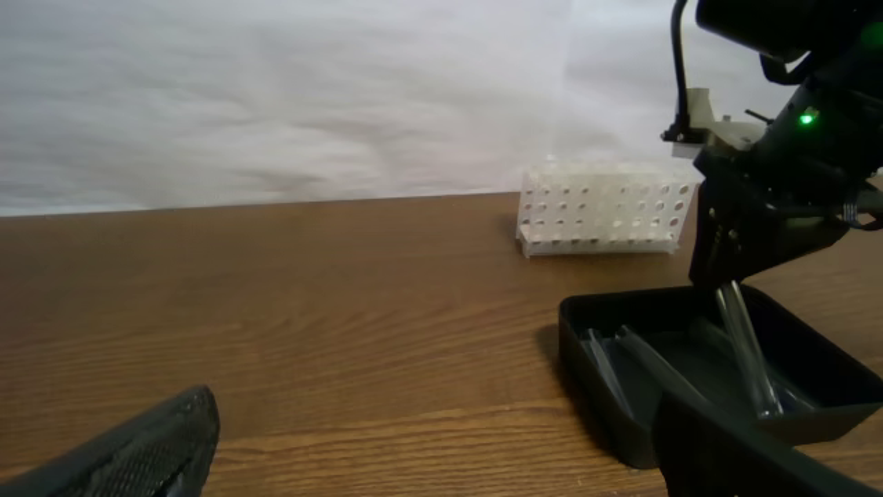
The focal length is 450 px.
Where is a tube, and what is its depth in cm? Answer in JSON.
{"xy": [747, 344], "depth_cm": 31.7}
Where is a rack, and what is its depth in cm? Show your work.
Position in the image: (607, 209)
Edges: (606, 162), (608, 251)
Apparent size = sqrt((608 - 606)**2 + (251 - 162)**2) = 89 px
Actual size ~ 10.1 cm
Distance from the camera = focal length * actual size / apparent size = 450 * 10.1 / 89 = 51.1 cm
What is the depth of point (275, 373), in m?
0.34
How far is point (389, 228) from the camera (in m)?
0.56
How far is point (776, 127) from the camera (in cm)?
26.1
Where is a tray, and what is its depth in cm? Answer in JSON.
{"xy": [607, 405], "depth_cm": 28.3}
